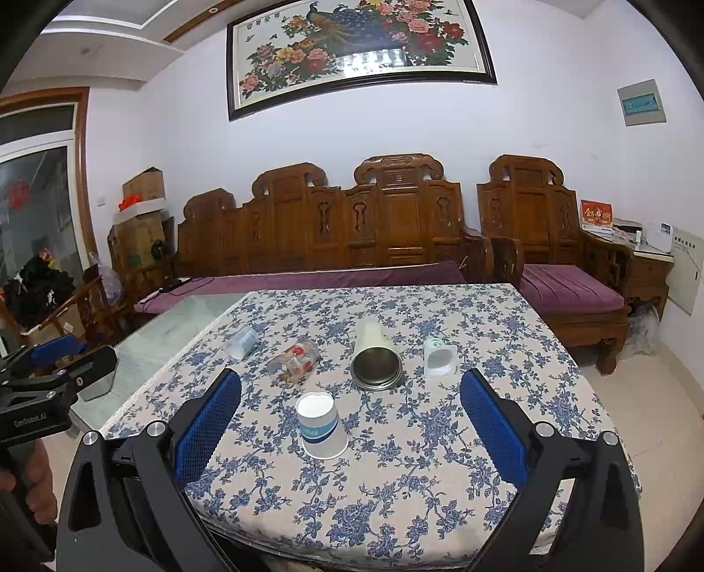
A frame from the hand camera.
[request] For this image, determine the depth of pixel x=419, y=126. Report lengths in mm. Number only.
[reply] 1329
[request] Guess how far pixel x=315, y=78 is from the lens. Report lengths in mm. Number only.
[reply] 1310
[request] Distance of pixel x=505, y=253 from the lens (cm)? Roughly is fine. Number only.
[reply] 98
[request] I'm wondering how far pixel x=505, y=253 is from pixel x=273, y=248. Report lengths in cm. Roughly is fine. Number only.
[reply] 136
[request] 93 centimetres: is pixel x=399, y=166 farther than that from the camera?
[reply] yes
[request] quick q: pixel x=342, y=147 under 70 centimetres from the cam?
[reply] no
